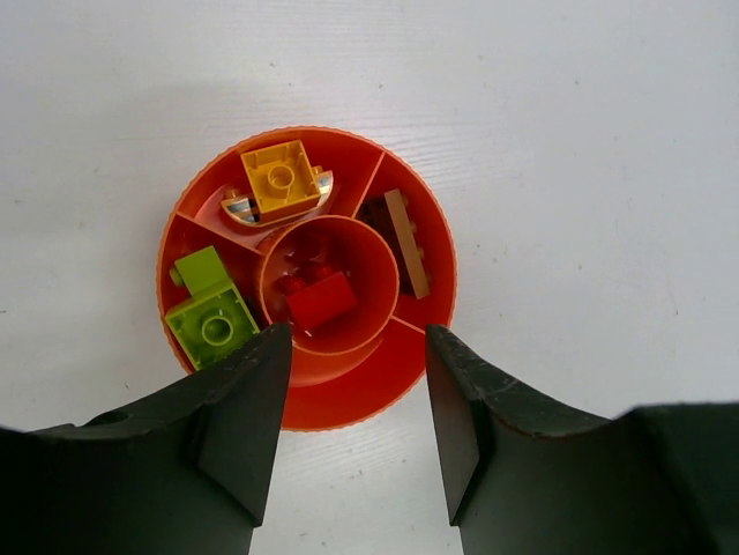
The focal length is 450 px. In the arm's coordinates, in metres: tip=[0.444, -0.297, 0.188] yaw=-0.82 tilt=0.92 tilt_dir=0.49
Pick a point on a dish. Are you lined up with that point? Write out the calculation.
Dish: pixel (364, 387)
Spot straight below the gripper: (311, 315)
Error right in the image ≈ 0.036 m
Error up in the image ≈ -0.045 m
Image right, in the arm's axes = (cos(yaw), sin(yaw)) = (cos(-0.82), sin(-0.82)) = (0.682, -0.731)
Image up, in the arm's axes = (-sin(yaw), cos(yaw)) = (0.731, 0.682)
Move = error right × image right + error up × image up = 0.036 × (0.682, -0.731) + (-0.045) × (0.731, 0.682) = (-0.008, -0.057) m
New position = tip + move = (0.444, -0.297) + (-0.008, -0.057) = (0.436, -0.354) m
Length of the move = √((-0.008)² + (-0.057)²) = 0.058 m
Lined up (within 0.02 m)? 0.058 ≥ 0.02, so no
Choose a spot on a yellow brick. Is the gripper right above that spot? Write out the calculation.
Yellow brick: pixel (280, 178)
Spot straight below the gripper: (311, 315)
Error right in the image ≈ -0.013 m
Error up in the image ≈ 0.070 m
Image right, in the arm's axes = (cos(yaw), sin(yaw)) = (cos(-0.82), sin(-0.82)) = (0.682, -0.731)
Image up, in the arm's axes = (-sin(yaw), cos(yaw)) = (0.731, 0.682)
Move = error right × image right + error up × image up = -0.013 × (0.682, -0.731) + 0.070 × (0.731, 0.682) = (0.042, 0.057) m
New position = tip + move = (0.444, -0.297) + (0.042, 0.057) = (0.486, -0.240) m
Length of the move = √(0.042² + 0.057²) = 0.071 m
Lined up (within 0.02 m)? 0.071 ≥ 0.02, so no
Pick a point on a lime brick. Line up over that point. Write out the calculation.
Lime brick: pixel (210, 325)
Spot straight below the gripper: (311, 315)
Error right in the image ≈ -0.047 m
Error up in the image ≈ -0.002 m
Image right, in the arm's axes = (cos(yaw), sin(yaw)) = (cos(-0.82), sin(-0.82)) = (0.682, -0.731)
Image up, in the arm's axes = (-sin(yaw), cos(yaw)) = (0.731, 0.682)
Move = error right × image right + error up × image up = -0.047 × (0.682, -0.731) + (-0.002) × (0.731, 0.682) = (-0.034, 0.033) m
New position = tip + move = (0.444, -0.297) + (-0.034, 0.033) = (0.410, -0.264) m
Length of the move = √((-0.034)² + 0.033²) = 0.047 m
Lined up to begin with (within 0.02 m)? 0.047 ≥ 0.02, so no
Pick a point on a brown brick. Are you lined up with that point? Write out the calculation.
Brown brick: pixel (404, 242)
Spot straight below the gripper: (311, 315)
Error right in the image ≈ 0.055 m
Error up in the image ≈ 0.039 m
Image right, in the arm's axes = (cos(yaw), sin(yaw)) = (cos(-0.82), sin(-0.82)) = (0.682, -0.731)
Image up, in the arm's axes = (-sin(yaw), cos(yaw)) = (0.731, 0.682)
Move = error right × image right + error up × image up = 0.055 × (0.682, -0.731) + 0.039 × (0.731, 0.682) = (0.066, -0.014) m
New position = tip + move = (0.444, -0.297) + (0.066, -0.014) = (0.510, -0.311) m
Length of the move = √(0.066² + (-0.014)²) = 0.067 m
Lined up (within 0.02 m)? 0.067 ≥ 0.02, so no
